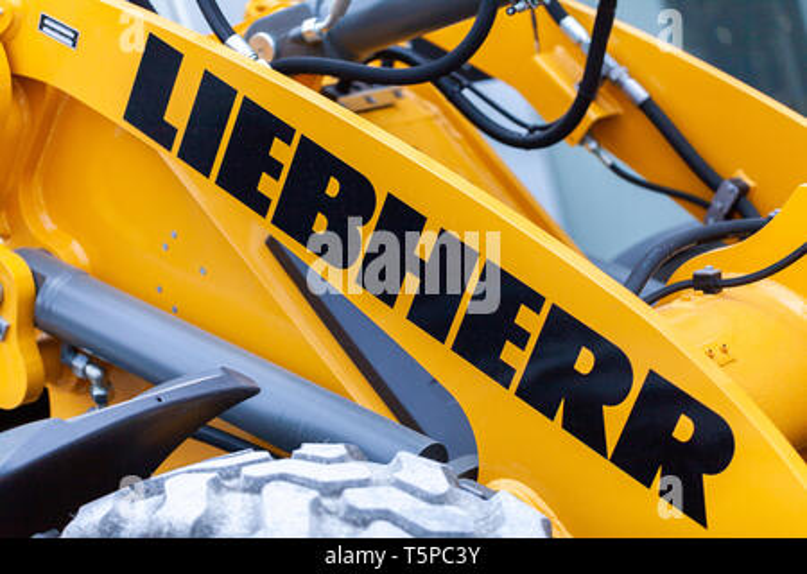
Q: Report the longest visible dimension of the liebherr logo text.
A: It measures roughly 3.0ft.
